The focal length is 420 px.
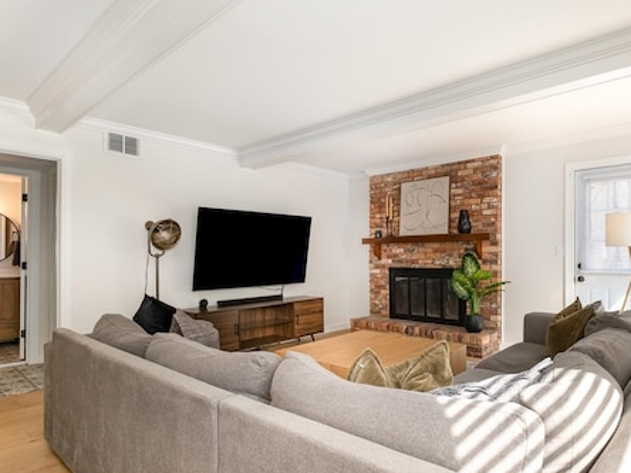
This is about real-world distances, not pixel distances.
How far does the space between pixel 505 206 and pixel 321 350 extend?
2.91m

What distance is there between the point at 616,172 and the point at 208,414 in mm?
4417

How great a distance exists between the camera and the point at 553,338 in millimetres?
2510

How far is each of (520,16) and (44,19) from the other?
256 cm

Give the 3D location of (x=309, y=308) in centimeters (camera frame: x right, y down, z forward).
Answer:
(-6, 92, 534)

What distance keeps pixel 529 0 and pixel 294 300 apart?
4.04m

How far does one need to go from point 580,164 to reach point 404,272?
8.27 feet

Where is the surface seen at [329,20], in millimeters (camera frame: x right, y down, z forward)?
(86, -1167, 2338)

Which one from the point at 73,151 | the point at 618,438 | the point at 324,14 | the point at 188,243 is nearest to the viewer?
the point at 618,438

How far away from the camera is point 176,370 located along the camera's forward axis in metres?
1.72

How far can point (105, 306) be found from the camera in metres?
4.26

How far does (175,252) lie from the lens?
15.7ft

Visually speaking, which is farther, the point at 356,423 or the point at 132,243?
the point at 132,243

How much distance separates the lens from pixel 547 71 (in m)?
2.57

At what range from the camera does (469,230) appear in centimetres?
496

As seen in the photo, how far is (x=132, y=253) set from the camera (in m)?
4.47

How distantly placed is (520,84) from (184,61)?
2.23 m

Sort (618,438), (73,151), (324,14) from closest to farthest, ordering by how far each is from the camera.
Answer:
(618,438)
(324,14)
(73,151)

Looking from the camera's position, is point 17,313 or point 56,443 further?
point 17,313

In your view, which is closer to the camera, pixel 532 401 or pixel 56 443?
pixel 532 401

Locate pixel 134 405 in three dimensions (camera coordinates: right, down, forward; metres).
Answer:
(-0.69, 0.66, 1.70)

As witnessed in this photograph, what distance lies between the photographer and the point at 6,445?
279 centimetres

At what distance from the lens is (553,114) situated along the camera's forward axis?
3618mm
